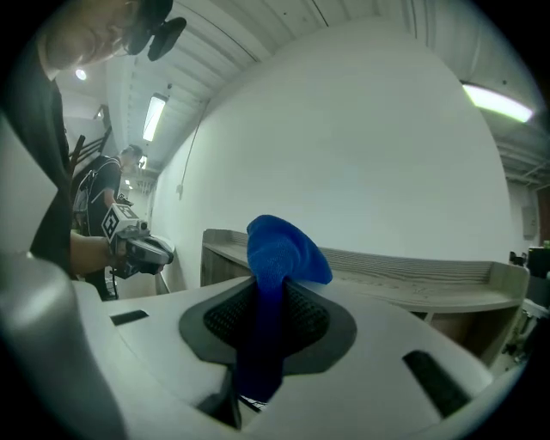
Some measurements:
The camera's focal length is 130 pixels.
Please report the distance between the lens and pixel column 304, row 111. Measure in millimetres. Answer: 417 mm
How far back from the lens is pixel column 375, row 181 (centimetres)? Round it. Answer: 27 cm
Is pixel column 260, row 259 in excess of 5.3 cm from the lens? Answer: yep
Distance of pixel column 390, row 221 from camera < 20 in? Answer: yep
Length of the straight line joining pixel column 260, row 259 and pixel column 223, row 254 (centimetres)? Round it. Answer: 32 cm
